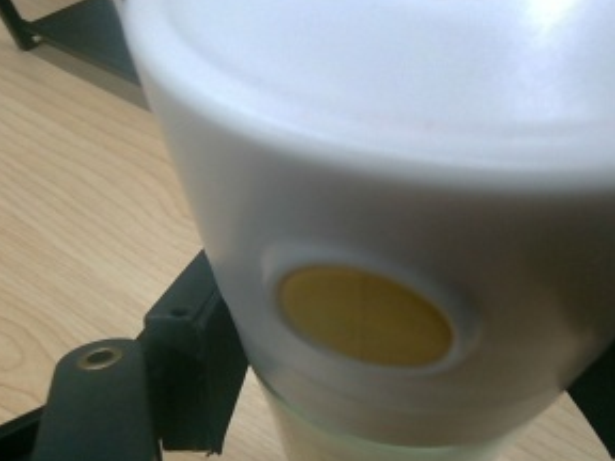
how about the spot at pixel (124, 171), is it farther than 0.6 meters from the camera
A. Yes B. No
B.
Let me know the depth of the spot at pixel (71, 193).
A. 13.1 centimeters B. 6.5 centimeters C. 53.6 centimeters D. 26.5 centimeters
D.
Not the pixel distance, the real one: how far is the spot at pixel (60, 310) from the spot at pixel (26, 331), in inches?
0.6 inches.
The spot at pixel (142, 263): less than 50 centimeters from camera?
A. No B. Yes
B.
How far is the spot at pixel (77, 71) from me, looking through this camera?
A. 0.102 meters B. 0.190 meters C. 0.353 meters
C.
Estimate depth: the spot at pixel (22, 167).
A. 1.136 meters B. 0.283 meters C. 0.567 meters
B.
